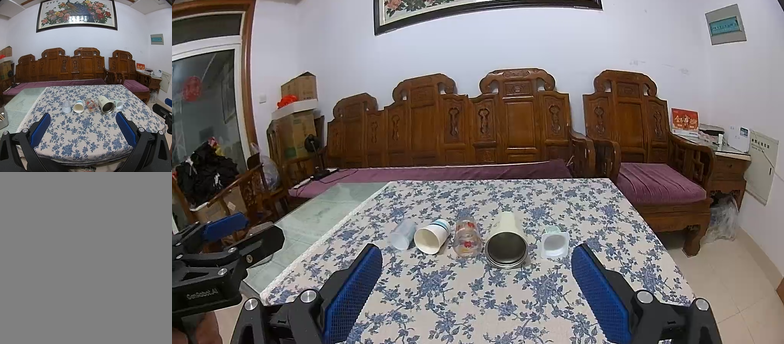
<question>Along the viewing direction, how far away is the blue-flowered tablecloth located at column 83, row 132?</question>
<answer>37.4 cm</answer>
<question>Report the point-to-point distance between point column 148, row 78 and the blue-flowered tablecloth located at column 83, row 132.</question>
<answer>158.4 cm</answer>
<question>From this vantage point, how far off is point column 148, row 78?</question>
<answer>126.6 cm</answer>
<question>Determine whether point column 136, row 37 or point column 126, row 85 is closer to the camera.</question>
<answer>point column 126, row 85</answer>
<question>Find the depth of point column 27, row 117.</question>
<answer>43.0 cm</answer>
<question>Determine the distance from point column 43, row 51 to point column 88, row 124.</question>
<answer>171.7 cm</answer>
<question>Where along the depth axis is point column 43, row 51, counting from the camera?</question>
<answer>148.1 cm</answer>
